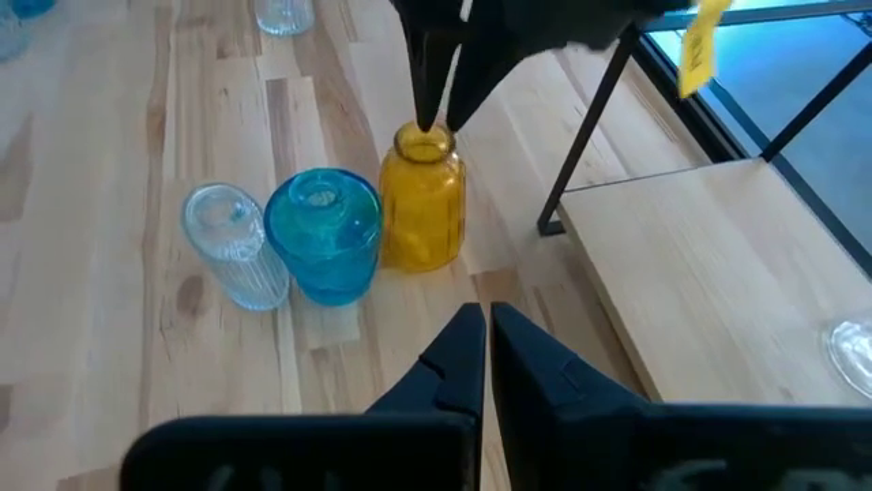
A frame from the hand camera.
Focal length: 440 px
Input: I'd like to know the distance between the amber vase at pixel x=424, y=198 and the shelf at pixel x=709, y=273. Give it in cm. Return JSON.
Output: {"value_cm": 20.8}
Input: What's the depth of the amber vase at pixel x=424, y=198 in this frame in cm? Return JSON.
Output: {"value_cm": 26.9}
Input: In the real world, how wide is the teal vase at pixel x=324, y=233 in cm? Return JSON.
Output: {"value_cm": 6.3}
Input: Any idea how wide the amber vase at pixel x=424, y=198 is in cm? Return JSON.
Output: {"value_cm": 5.4}
